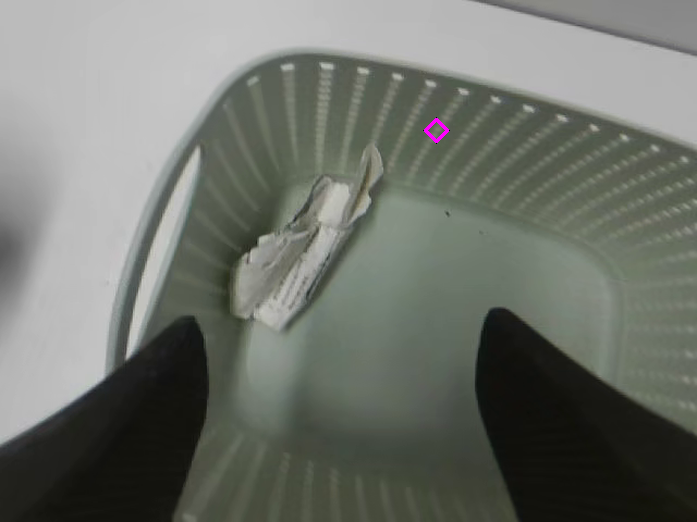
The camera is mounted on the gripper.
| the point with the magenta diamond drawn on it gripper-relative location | 1.3 inches to the right, 1.2 inches up, 3.4 inches forward |
